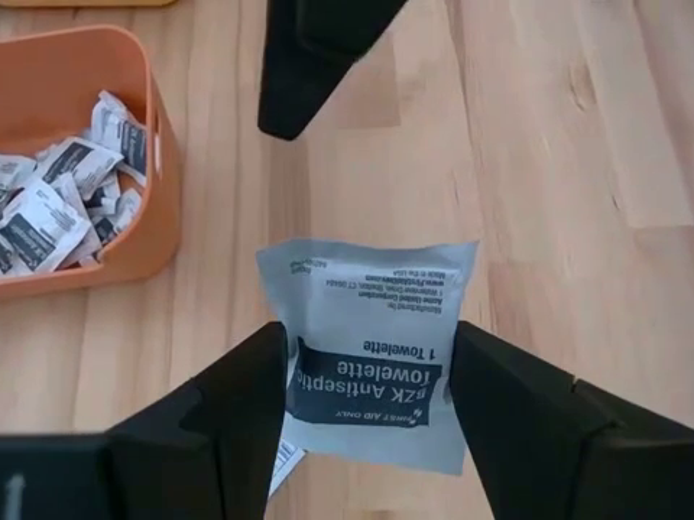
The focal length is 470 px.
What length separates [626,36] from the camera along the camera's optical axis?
1.163 feet

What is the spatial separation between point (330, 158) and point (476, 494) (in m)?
0.225

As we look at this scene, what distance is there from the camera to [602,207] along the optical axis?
30.8 centimetres

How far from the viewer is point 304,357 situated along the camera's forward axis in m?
0.108

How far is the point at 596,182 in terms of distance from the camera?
0.314 meters

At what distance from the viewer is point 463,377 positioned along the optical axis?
0.312ft

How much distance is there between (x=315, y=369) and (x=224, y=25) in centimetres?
34.5

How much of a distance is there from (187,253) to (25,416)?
0.136 metres

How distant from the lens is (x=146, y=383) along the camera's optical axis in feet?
0.898

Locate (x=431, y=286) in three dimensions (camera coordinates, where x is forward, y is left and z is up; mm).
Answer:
(103, -18, -6)

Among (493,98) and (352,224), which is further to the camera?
(493,98)

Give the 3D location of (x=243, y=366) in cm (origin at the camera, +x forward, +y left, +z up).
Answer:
(7.9, 1.8, -1.8)

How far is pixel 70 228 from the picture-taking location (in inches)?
11.17

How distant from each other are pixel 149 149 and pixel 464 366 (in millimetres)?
202

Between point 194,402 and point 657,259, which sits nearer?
point 194,402

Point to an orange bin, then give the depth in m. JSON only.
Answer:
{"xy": [7, 161], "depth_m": 0.315}

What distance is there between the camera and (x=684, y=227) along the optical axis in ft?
0.993

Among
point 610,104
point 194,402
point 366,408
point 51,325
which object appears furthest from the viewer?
point 610,104
